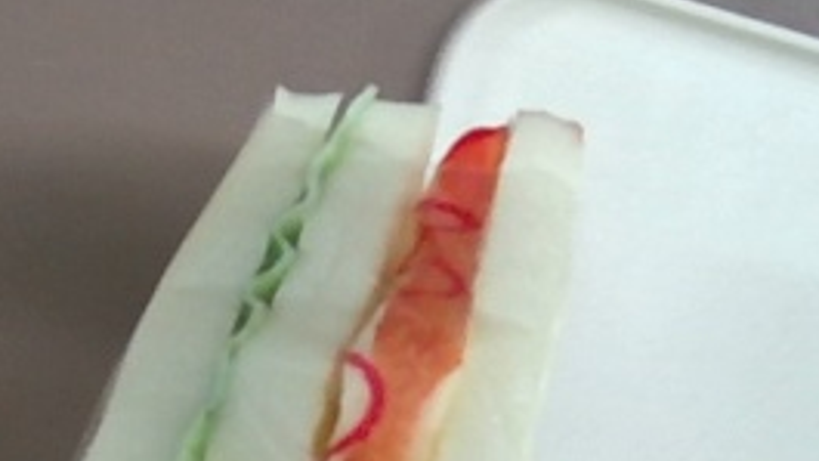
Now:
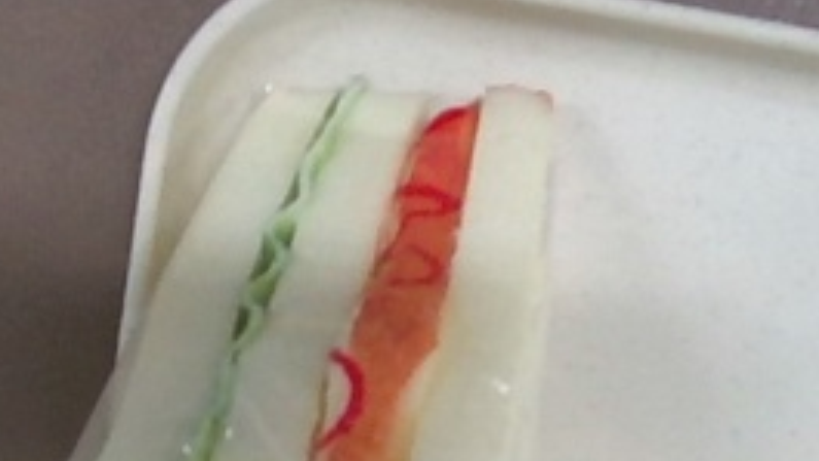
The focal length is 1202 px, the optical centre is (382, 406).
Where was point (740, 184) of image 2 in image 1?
[799, 136]
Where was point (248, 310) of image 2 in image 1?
moved
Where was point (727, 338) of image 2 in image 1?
[780, 228]
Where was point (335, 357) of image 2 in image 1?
moved
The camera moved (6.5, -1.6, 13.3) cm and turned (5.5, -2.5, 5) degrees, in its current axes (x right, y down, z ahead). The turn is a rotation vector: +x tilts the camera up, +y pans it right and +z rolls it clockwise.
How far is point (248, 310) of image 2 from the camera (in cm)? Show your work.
Match in image 1: it moved, so can't triangulate
Depth by eye ~ 15.2 cm
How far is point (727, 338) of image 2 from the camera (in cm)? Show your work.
Match in image 1: (780, 228)
Lens distortion: small
With the camera's turn undone = (780, 228) rotated by (-5.5, 2.5, -5) degrees = (822, 306)
Shift in x = 822 - 727 = 95 px
Pixels from centre = 822 - 382 = 440 px
Depth = (focal length * move right - pixels from centre * move ahead) / shift = (1202 * 6.5 - 440 * 13.3) / 95 = (7813 - 5852) / 95 = 1961 / 95 = 20.6 cm
